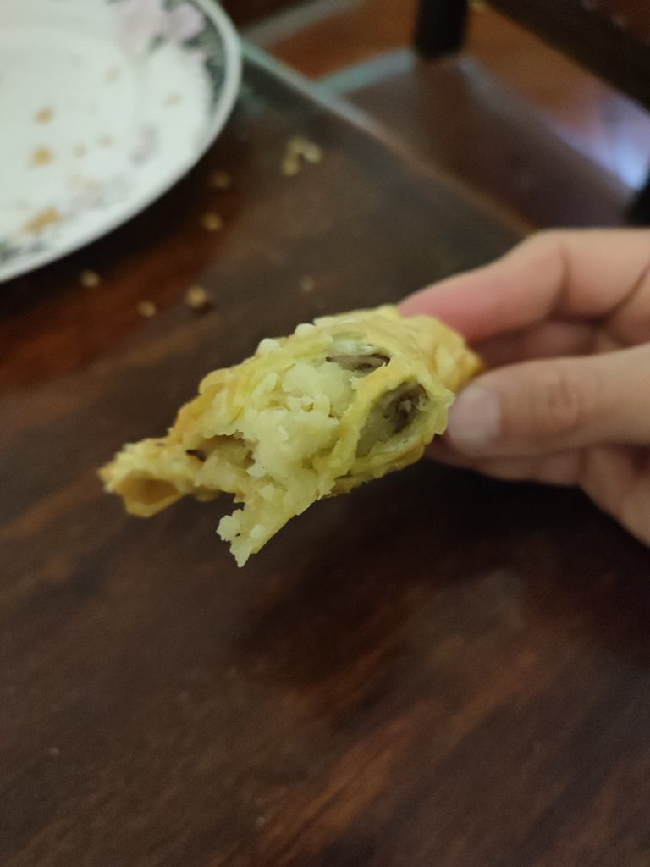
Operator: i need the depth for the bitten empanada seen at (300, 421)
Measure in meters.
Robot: Somewhere near 0.234 meters.
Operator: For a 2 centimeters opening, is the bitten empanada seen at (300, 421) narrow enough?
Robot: no
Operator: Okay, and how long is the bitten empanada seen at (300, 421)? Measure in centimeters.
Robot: That's around 7.5 centimeters.
